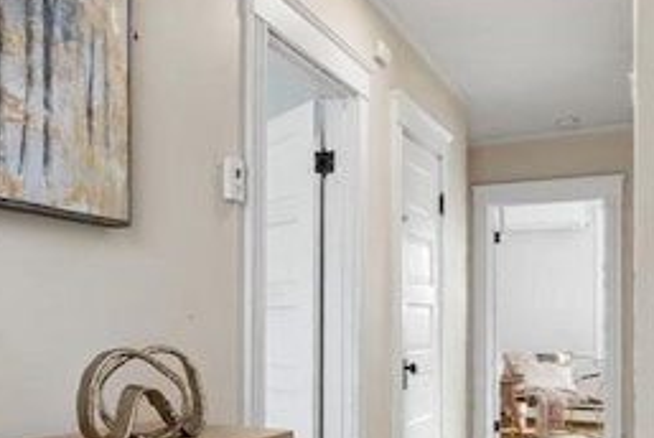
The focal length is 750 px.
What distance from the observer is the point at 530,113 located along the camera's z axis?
5203mm

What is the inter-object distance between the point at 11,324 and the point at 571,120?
15.4 ft

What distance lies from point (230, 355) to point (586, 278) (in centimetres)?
808

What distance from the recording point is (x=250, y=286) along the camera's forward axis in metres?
2.11

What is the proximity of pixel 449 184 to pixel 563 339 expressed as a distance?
547 centimetres

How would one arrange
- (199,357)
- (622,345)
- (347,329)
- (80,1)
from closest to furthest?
(80,1)
(199,357)
(347,329)
(622,345)

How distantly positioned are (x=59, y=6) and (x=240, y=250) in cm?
87

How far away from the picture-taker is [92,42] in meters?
1.51

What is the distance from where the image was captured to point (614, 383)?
213 inches

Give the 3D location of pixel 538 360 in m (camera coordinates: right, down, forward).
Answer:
(2.20, 1.54, 8.23)

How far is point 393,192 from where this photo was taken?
343 cm

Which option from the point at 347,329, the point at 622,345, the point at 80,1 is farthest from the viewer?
the point at 622,345

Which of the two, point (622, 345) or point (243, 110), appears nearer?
point (243, 110)

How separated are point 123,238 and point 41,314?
0.99 ft

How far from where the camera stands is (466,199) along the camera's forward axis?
17.8ft

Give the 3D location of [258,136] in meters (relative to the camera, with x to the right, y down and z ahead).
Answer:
(-0.21, -0.23, 2.21)

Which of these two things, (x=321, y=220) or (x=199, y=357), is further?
(x=321, y=220)

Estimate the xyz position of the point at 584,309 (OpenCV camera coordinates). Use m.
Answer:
(3.00, 1.13, 9.35)

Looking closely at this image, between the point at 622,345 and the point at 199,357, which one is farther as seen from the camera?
the point at 622,345

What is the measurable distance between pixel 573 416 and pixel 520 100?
4.80 metres

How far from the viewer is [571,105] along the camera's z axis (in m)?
5.04

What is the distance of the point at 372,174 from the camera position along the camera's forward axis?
319cm

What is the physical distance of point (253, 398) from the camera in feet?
6.84
